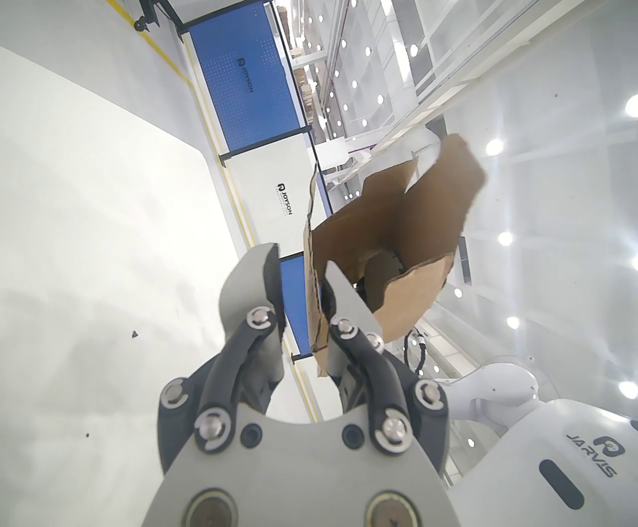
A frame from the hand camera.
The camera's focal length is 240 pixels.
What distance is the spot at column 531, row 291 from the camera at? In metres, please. 3.71 metres.
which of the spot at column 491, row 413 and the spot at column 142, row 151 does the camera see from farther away The spot at column 491, row 413.
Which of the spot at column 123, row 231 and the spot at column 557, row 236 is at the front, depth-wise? The spot at column 123, row 231.
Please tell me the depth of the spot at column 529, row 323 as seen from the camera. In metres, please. 3.86 metres.
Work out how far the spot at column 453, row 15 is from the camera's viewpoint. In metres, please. 3.10 metres.
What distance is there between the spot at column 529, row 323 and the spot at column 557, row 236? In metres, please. 1.59 metres.
